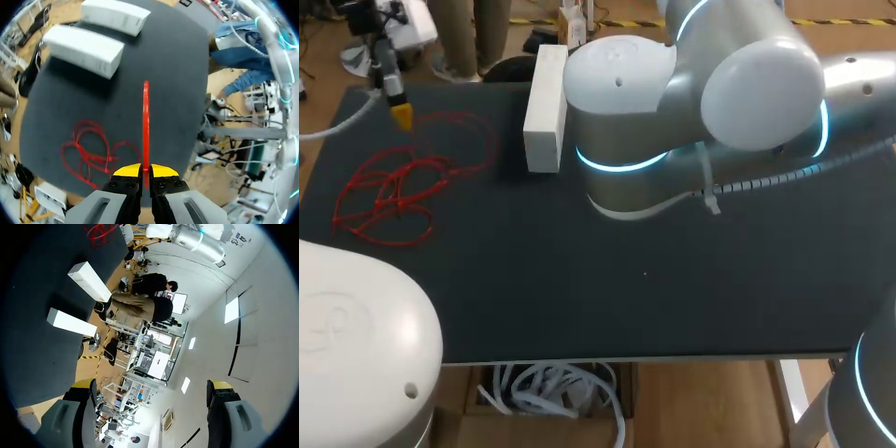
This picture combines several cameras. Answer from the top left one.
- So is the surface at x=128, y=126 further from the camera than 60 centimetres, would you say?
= no
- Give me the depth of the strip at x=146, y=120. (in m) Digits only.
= 0.109
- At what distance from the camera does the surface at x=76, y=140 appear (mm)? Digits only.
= 260
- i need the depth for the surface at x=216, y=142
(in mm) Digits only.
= 1198
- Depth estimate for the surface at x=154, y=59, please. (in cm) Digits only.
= 38.1
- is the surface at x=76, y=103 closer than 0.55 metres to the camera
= yes
